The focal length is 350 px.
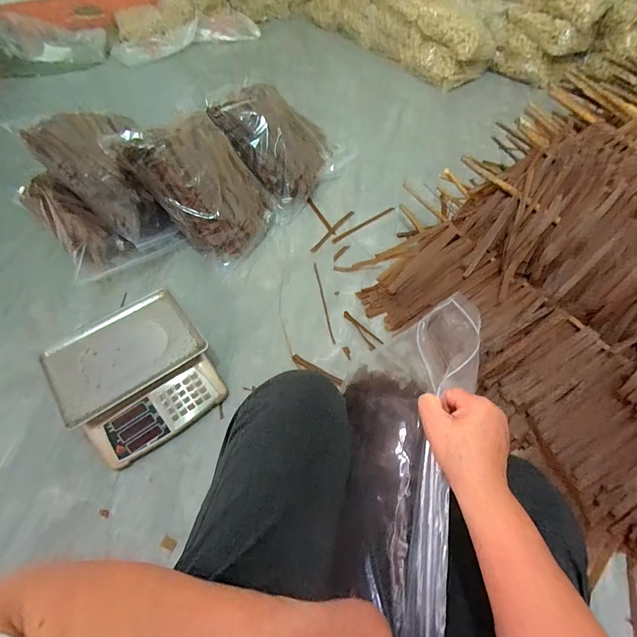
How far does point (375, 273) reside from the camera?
1.126m

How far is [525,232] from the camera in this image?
3.237 ft

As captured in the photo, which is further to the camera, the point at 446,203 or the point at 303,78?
the point at 303,78

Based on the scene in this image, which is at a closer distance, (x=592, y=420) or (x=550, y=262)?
(x=592, y=420)

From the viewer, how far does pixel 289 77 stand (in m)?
1.898

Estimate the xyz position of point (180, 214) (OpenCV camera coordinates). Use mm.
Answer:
(-421, -319, 1060)

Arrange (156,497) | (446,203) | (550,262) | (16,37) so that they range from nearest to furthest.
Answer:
1. (156,497)
2. (550,262)
3. (446,203)
4. (16,37)

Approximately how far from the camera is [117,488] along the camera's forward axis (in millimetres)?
764

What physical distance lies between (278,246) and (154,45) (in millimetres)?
1839

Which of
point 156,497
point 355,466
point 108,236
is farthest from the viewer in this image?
point 108,236

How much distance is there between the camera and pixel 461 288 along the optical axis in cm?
101.2

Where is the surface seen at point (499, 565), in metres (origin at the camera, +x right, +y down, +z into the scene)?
(0.141, 0.193, 0.271)

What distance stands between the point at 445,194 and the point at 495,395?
691mm

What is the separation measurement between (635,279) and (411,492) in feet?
2.869

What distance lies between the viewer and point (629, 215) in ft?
2.798

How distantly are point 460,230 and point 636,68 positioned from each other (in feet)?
2.600

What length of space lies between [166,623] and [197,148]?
1076mm

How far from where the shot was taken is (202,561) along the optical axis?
0.363 m

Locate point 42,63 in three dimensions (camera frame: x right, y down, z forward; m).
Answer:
(-1.509, -1.394, 1.898)

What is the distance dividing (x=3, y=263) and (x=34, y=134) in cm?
44.3

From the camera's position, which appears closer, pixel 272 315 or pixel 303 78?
pixel 272 315

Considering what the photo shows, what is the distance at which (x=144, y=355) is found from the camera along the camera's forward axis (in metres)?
0.845

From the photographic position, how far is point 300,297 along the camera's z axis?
1075mm
